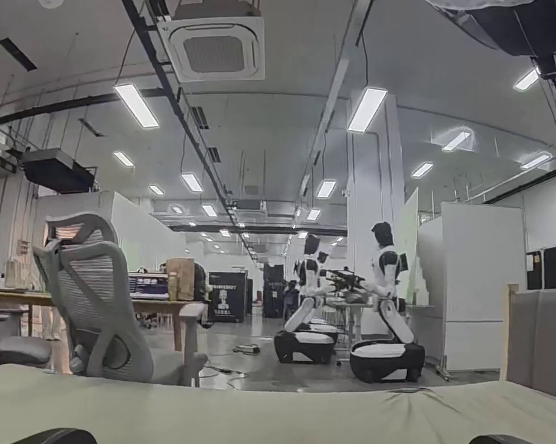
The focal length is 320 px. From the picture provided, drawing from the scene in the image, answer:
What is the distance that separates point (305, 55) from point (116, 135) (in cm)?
556.6

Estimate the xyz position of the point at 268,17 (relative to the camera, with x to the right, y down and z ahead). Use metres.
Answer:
(-0.169, -3.356, 4.707)

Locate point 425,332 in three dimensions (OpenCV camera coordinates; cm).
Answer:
(169.5, 121.6, 330.3)

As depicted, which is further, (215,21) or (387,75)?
(387,75)

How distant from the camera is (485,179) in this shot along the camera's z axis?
8443 millimetres

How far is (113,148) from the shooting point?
868.7 centimetres

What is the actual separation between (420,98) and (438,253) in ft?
15.424

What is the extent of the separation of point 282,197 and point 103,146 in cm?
547.9

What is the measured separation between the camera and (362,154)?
645.8cm

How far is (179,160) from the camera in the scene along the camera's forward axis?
29.281 ft

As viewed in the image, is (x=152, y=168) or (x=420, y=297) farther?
(x=152, y=168)

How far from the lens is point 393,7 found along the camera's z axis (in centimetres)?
425.6

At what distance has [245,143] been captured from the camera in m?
8.808

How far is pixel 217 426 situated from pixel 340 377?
101.78 inches

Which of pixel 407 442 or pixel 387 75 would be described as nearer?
pixel 407 442

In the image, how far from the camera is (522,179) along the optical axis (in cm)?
694.8

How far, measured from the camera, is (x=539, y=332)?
0.804 metres

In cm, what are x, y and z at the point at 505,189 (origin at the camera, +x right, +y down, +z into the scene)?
(633.2, -117.3, 774.4)

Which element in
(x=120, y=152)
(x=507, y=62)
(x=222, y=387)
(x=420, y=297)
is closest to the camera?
(x=222, y=387)

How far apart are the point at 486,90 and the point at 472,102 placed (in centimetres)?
54.1

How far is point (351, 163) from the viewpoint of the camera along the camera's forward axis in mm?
6463

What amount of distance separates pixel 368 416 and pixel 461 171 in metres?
9.438

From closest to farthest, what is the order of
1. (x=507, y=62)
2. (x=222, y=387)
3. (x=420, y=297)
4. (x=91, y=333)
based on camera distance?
(x=91, y=333)
(x=222, y=387)
(x=420, y=297)
(x=507, y=62)
